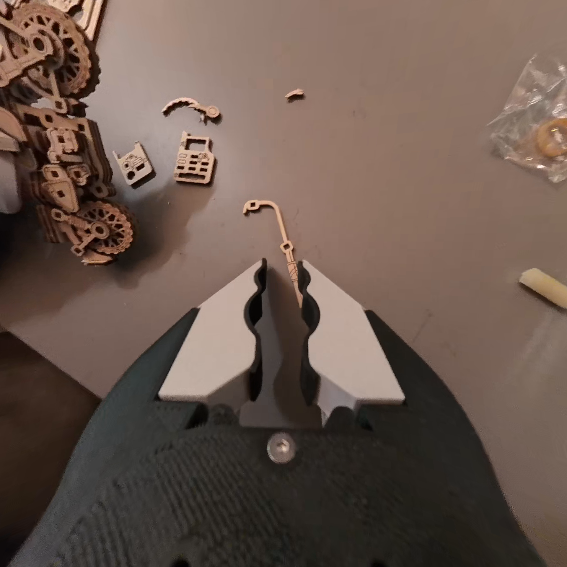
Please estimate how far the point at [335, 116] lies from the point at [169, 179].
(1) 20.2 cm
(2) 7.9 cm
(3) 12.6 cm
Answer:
3
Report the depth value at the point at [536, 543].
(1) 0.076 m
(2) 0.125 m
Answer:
2
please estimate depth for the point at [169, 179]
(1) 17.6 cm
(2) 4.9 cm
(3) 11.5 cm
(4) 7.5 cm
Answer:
1
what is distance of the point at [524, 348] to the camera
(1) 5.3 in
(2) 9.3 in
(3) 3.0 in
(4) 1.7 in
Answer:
1
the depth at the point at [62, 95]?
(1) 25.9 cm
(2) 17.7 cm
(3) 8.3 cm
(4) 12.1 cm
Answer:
4
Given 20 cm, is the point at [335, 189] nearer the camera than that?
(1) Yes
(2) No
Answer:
1
